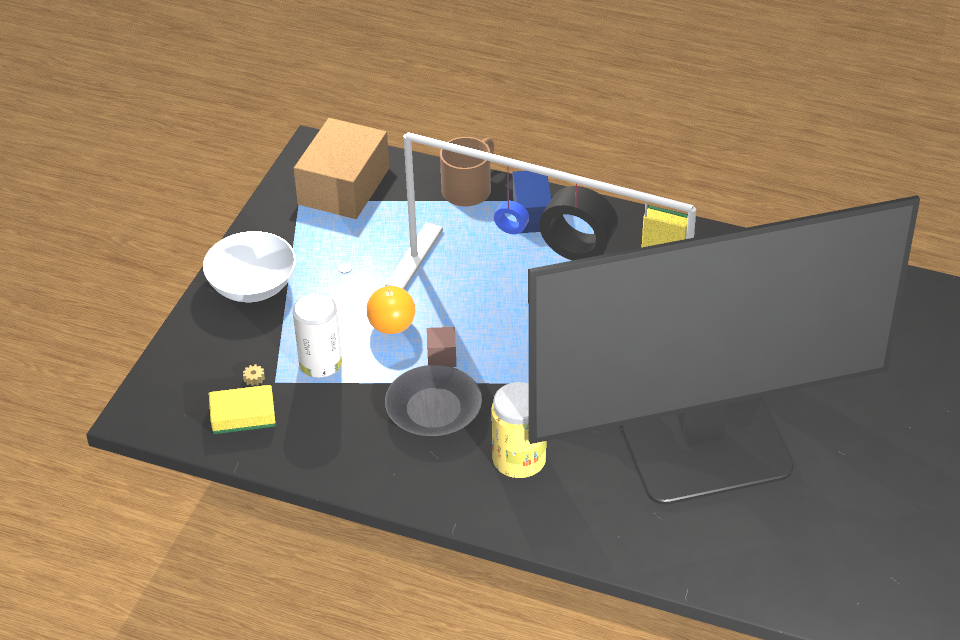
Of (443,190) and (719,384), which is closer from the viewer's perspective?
(719,384)

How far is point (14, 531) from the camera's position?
11.675 feet

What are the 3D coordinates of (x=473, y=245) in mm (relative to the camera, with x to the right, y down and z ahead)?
(-11, -121, 3139)

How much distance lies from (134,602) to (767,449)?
125.5cm

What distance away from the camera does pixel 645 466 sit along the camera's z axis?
2.784 m

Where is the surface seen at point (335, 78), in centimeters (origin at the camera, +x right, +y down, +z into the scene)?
(-33.8, -56.5, 450.4)

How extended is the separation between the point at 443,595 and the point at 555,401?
0.886m

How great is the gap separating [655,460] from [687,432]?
62mm

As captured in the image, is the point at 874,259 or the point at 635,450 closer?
the point at 874,259

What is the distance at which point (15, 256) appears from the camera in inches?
161.01

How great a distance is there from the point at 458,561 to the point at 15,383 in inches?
39.19

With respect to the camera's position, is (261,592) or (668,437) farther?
(261,592)

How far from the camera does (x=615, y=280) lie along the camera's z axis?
251.8cm

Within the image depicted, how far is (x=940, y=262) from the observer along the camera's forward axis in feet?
13.197

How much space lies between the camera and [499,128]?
14.311 feet

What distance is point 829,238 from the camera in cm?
256.5

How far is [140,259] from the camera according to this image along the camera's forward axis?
4076mm
